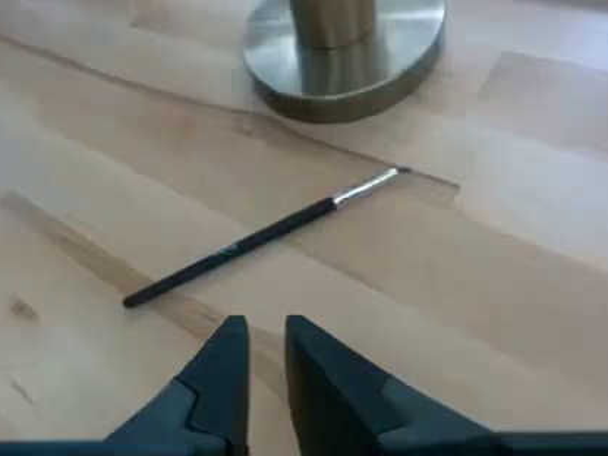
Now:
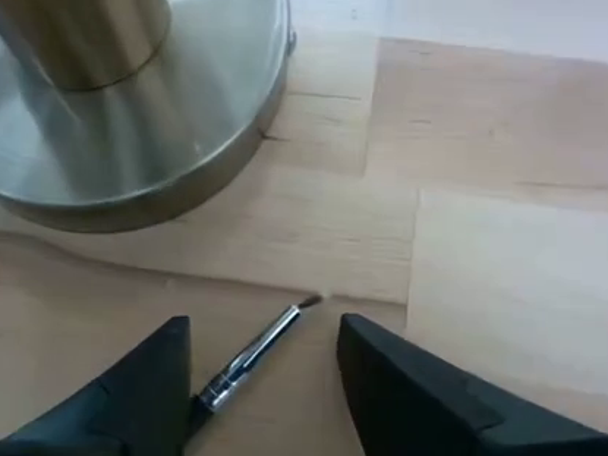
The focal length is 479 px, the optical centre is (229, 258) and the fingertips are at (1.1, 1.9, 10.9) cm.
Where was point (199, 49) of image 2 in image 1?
[385, 38]
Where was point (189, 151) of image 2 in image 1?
[363, 83]
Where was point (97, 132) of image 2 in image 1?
[322, 68]
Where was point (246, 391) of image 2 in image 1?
[357, 201]
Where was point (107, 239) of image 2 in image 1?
[311, 126]
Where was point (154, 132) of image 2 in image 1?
[349, 73]
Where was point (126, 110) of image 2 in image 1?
[339, 61]
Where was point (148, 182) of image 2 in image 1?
[339, 94]
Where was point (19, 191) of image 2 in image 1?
[278, 87]
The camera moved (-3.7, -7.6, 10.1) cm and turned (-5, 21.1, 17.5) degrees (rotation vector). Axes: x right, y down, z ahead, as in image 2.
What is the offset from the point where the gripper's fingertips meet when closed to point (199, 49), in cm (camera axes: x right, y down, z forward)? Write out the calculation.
Same point in image 1: (385, 38)
Lens distortion: small
Without the rotation = (385, 38) rotated by (5, -21.1, -17.5) degrees = (128, -20)
Disparity in x = 128 - 199 = -71 px
Pixels from centre = 128 - 229 = -101 px
Depth = (focal length * move right - pixels from centre * move ahead) / disparity = (479 * (-3.7) - (-101) * 10.1) / (-71) = (-1772.3 - (-1020.1)) / (-71) = -752.2 / (-71) = 10.6 cm
Right of the camera = (x - centre x) * depth / focal length = (199 - 229) * 10.6 / 479 = -0.7 cm
Down from the camera = (y - centre y) * depth / focal length = (49 - 258) * 10.6 / 479 = -4.6 cm
Offset = (right, down, depth) - fingertips = (-0.7, -4.6, 10.6) - (1.1, 1.9, 10.9) = (-1.8, -6.5, -0.3) cm
Between the fingers? no
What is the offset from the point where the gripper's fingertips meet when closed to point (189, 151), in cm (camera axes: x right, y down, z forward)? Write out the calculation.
Same point in image 1: (363, 83)
Lens distortion: small
Without the rotation = (363, 83) rotated by (5, -21.1, -17.5) degrees = (121, 31)
Disparity in y = 31 - 151 = -120 px
Pixels from centre = 31 - 258 = -227 px
Depth = (focal length * move down - pixels from centre * move ahead) / disparity = (479 * (-7.6) - (-227) * 10.1) / (-120) = (-3640.4 - (-2292.7)) / (-120) = -1347.7 / (-120) = 11.2 cm
Right of the camera = (x - centre x) * depth / focal length = (189 - 229) * 11.2 / 479 = -0.9 cm
Down from the camera = (y - centre y) * depth / focal length = (151 - 258) * 11.2 / 479 = -2.5 cm
Offset = (right, down, depth) - fingertips = (-0.9, -2.5, 11.2) - (1.1, 1.9, 10.9) = (-2.0, -4.4, 0.3) cm
Between the fingers? no
